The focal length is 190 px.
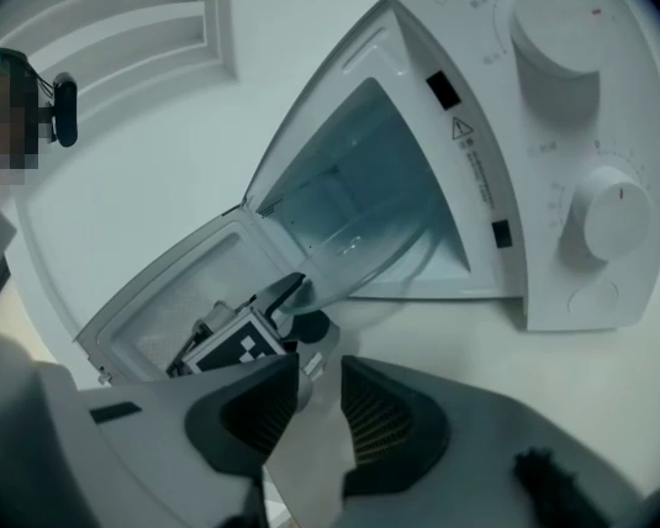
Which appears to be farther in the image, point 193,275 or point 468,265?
point 193,275

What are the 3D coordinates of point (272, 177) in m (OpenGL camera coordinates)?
(-0.074, 0.112, -0.219)

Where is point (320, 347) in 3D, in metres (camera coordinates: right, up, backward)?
(-0.008, -0.069, -0.147)

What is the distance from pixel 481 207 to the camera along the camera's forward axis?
0.11 metres

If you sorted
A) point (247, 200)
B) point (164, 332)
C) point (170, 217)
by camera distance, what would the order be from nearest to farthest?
point (164, 332)
point (247, 200)
point (170, 217)

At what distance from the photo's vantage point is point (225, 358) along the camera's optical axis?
11.5 centimetres

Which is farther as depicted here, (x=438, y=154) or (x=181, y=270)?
(x=181, y=270)

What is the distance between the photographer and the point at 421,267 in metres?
0.20

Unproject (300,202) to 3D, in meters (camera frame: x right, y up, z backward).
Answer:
(-0.062, 0.129, -0.378)

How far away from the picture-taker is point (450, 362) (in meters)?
0.14

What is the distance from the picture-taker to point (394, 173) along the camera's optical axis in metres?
0.38

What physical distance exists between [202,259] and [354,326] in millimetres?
252

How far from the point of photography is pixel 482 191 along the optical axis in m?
0.10

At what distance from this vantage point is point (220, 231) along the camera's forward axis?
0.889 feet

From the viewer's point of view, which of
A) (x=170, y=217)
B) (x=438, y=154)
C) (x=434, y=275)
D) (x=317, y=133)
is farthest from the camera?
(x=170, y=217)

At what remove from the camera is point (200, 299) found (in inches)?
9.68

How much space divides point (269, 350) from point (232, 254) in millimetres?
216

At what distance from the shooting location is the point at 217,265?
27.1 cm

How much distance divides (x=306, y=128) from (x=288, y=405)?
0.21m

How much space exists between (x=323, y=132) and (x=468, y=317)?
0.23m

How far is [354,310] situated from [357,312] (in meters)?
0.01

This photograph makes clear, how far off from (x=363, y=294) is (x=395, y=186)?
0.901 ft

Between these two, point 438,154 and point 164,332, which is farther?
point 164,332
